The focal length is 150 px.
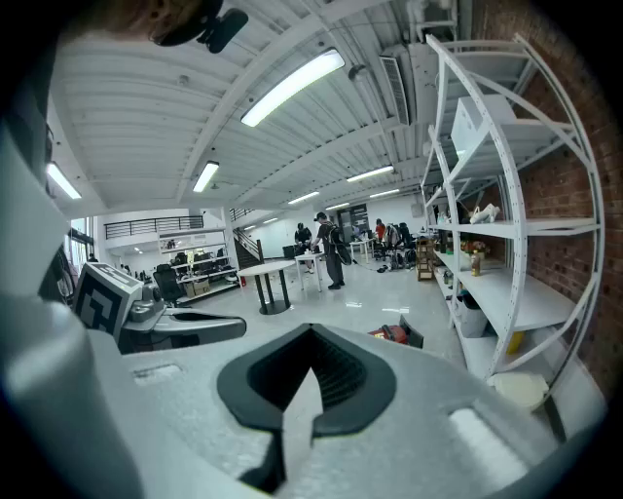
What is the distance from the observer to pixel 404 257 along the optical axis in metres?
3.63

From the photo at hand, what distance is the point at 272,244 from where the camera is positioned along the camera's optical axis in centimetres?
541.2

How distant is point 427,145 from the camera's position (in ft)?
4.93

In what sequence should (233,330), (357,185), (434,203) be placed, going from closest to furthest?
(233,330), (434,203), (357,185)

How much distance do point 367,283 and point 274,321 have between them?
6.538 feet

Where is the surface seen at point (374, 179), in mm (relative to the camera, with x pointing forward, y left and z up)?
(4527, -2107, 2454)

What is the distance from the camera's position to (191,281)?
10.441 ft

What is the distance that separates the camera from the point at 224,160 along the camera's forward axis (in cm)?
232.9

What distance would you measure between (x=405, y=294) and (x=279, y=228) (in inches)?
176.26

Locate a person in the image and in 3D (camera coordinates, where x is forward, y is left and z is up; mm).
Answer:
[331, 249], at (2919, -379, 54)

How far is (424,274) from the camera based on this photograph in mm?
2408

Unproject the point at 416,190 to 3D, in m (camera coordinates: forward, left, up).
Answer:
(4.612, -3.865, 2.285)

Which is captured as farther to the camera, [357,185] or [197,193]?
[357,185]

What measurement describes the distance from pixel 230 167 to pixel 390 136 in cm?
337.0

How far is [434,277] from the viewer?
2348 millimetres

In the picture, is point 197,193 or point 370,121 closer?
point 370,121

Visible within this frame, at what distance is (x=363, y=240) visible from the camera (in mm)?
5010

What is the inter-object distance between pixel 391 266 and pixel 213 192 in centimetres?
520.4
